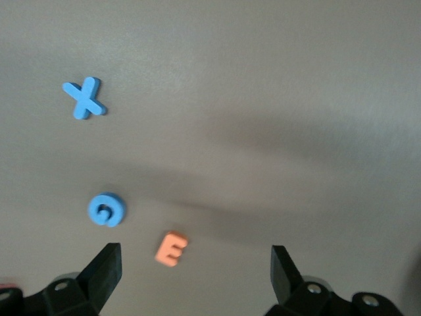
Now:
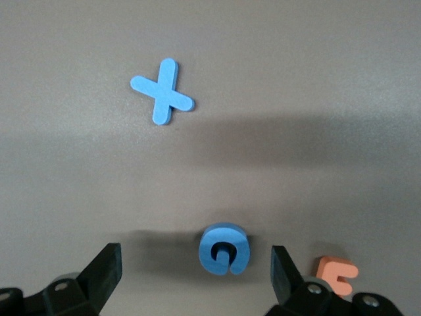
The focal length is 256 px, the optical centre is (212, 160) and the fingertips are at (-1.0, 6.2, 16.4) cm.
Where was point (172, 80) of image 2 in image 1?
[90, 92]
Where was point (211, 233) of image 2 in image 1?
[98, 197]
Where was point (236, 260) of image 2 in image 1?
[112, 218]
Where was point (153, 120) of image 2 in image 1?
[73, 115]
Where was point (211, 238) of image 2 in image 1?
[98, 200]
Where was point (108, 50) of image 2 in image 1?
[51, 58]
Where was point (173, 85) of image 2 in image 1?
[92, 95]
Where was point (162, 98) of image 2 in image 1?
[82, 102]
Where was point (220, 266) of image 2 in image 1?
[101, 219]
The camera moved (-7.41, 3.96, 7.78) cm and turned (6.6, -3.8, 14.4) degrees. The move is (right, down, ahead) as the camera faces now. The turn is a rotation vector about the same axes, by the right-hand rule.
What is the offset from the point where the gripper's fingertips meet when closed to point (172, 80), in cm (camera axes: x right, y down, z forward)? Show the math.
In image 1: (90, 92)
Lens distortion: small
With the camera's turn undone = (90, 92) rotated by (-6.6, 3.8, -14.4) degrees = (103, 153)
Parallax in y = 153 - 80 = 73 px
Pixels from centre = 153 - 160 = -7 px
Depth = (focal length * move down - pixels from centre * move ahead) / parallax = (256 * 3.96 - (-7) * 7.78) / 73 = (1013.76 - (-54.46)) / 73 = 1068.22 / 73 = 14.6 cm
Right of the camera = (x - centre x) * depth / focal length = (172 - 212) * 14.6 / 256 = -2.3 cm
Down from the camera = (y - centre y) * depth / focal length = (80 - 160) * 14.6 / 256 = -4.6 cm
From the fingertips = (right, down, depth) - fingertips = (-2.3, -4.6, 14.6) - (-1.0, 6.2, 16.4) = (-1.3, -10.8, -1.8) cm
Between the fingers? no
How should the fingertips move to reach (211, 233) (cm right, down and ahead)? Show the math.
In image 1: (98, 197)
Lens distortion: small
With the camera's turn undone = (98, 197) rotated by (-6.6, 3.8, -14.4) degrees = (131, 252)
Parallax in x = 131 - 211 = -80 px
Pixels from centre = 131 - 212 = -81 px
Depth = (focal length * move right - pixels from centre * move ahead) / parallax = (256 * (-7.41) - (-81) * 7.78) / (-80) = (-1896.96 - (-630.18)) / (-80) = -1266.78 / (-80) = 15.8 cm
Right of the camera = (x - centre x) * depth / focal length = (211 - 212) * 15.8 / 256 = -0.1 cm
Down from the camera = (y - centre y) * depth / focal length = (233 - 160) * 15.8 / 256 = 4.5 cm
From the fingertips = (right, down, depth) - fingertips = (-0.1, 4.5, 15.8) - (-1.0, 6.2, 16.4) = (0.9, -1.7, -0.6) cm
Between the fingers? maybe
